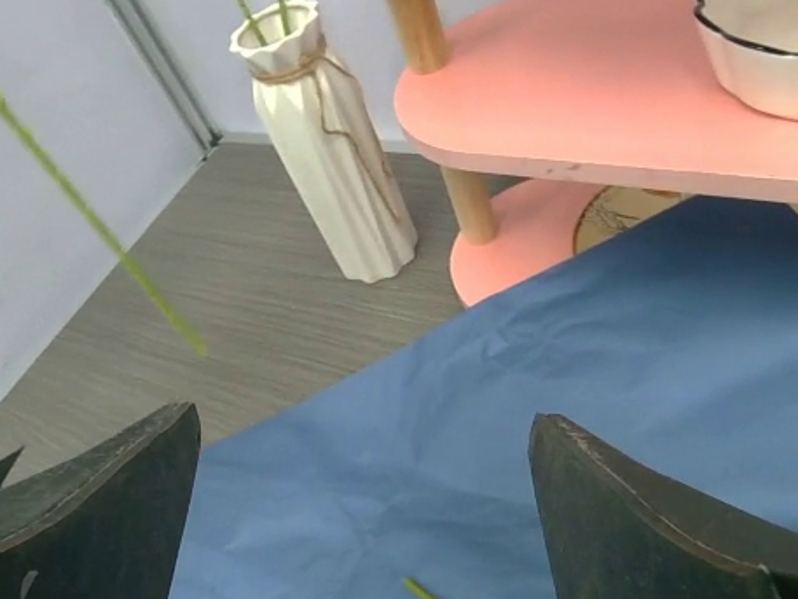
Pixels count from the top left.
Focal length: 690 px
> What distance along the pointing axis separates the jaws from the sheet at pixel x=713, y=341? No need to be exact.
20 cm
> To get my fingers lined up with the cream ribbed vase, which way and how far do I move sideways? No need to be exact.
4 cm left
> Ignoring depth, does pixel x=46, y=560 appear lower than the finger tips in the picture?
Yes
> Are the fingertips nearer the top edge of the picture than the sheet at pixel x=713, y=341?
No
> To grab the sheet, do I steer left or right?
Right
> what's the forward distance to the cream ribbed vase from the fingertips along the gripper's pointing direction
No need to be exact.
37 cm
